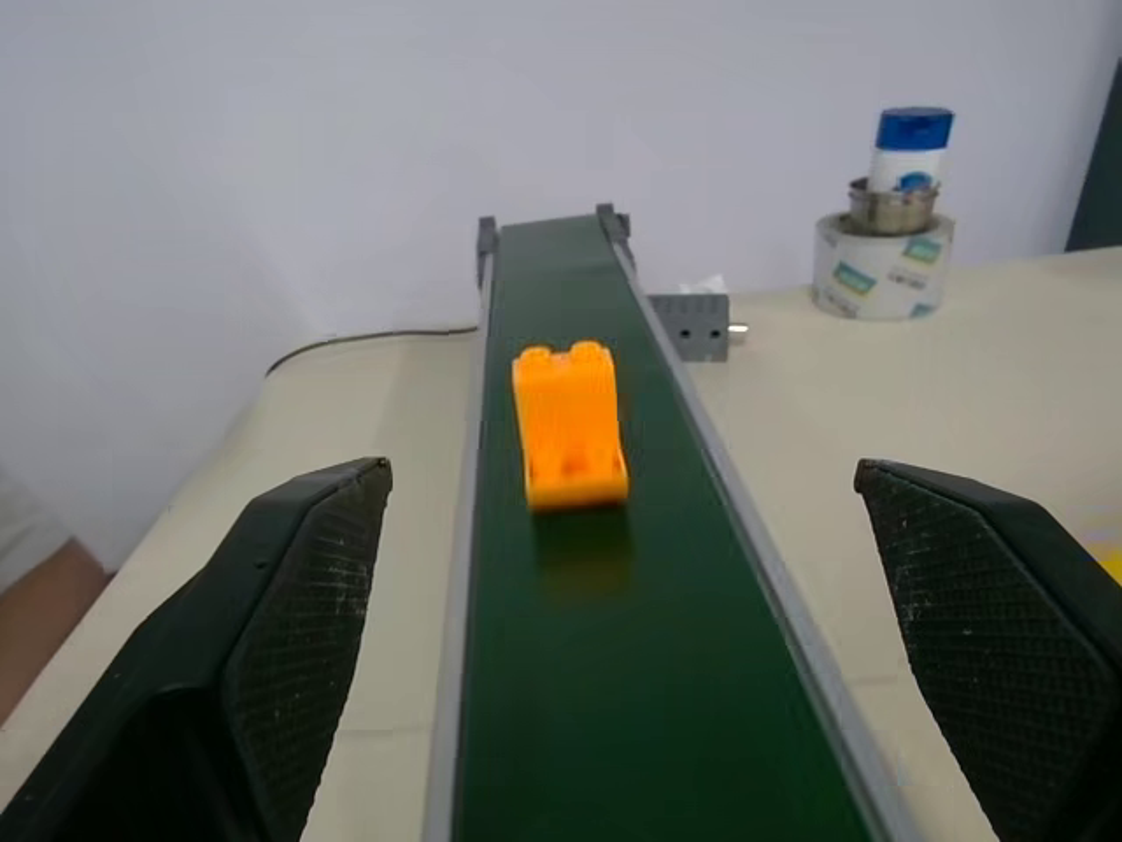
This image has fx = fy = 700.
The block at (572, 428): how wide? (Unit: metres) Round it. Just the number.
0.03
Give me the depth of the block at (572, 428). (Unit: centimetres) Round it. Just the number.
21
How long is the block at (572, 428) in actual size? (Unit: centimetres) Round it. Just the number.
5
